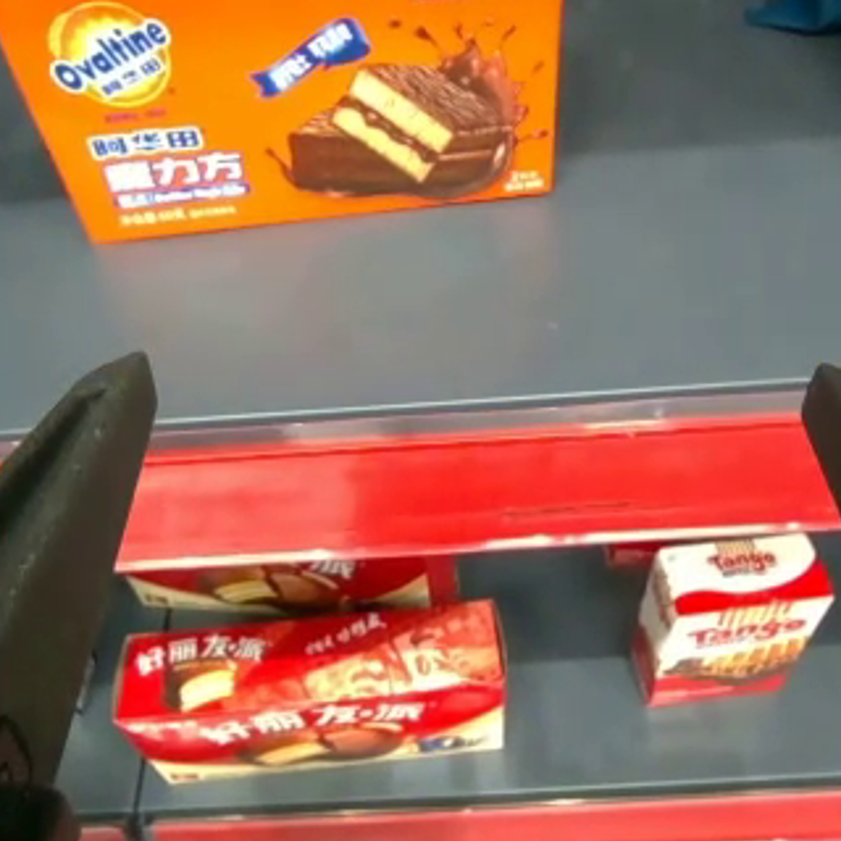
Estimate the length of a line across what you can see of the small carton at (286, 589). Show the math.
True span ≈ 24.8 cm
Edge pixels: (141, 598), (456, 579)
Apparent span = √((456 − 141)² + (598 − 579)²) = 316 px
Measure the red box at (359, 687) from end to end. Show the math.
True span ≈ 23.9 cm
Edge pixels: (116, 713), (503, 673)
Apparent span = √((503 − 116)² + (713 − 673)²) = 389 px
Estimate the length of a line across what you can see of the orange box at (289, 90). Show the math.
True span ≈ 17.6 cm
Edge pixels: (22, 90), (555, 90)
Apparent span = 555 − 22 = 533 px
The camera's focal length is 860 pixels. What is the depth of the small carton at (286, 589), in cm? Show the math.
Depth = focal length × true span ÷ apparent span = 860 × 24.8 ÷ 316 = 67.5 cm
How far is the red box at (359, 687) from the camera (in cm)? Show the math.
Depth = focal length × true span ÷ apparent span = 860 × 23.9 ÷ 389 = 52.8 cm
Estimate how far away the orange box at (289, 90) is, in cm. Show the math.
Depth = focal length × true span ÷ apparent span = 860 × 17.6 ÷ 533 = 28.4 cm
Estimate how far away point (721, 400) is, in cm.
25.9
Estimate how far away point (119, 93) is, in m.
0.279
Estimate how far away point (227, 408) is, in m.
0.268
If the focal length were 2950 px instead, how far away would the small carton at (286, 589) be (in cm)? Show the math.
Depth = focal length × true span ÷ apparent span = 2950 × 24.8 ÷ 316 = 231.5 cm
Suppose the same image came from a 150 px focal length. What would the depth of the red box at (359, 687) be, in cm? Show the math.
Depth = focal length × true span ÷ apparent span = 150 × 23.9 ÷ 389 = 9.2 cm
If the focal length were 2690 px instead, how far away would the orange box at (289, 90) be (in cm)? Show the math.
Depth = focal length × true span ÷ apparent span = 2690 × 17.6 ÷ 533 = 88.8 cm
